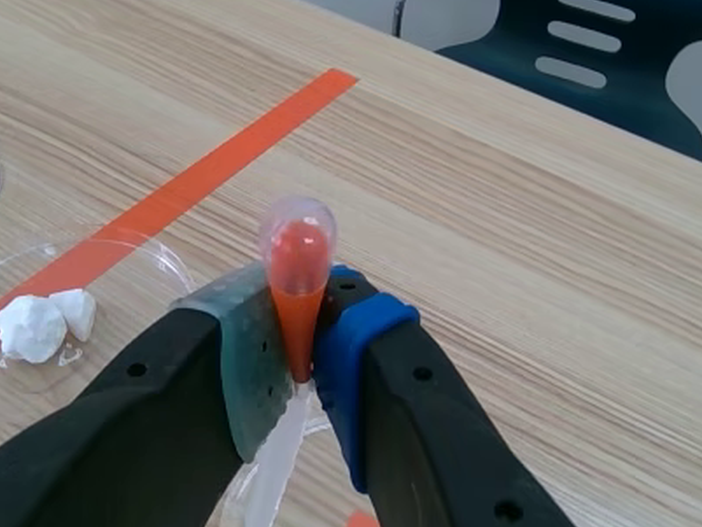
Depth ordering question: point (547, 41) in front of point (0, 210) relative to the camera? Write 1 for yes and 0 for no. 0
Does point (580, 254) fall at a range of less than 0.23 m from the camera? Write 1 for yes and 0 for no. 0
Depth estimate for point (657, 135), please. The camera is 0.924 m from point (657, 135).
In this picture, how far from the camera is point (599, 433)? Roughly 0.254 m.
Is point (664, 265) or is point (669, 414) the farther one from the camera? Point (664, 265) lies farther out.
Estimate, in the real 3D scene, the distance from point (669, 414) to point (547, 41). ~0.823 m
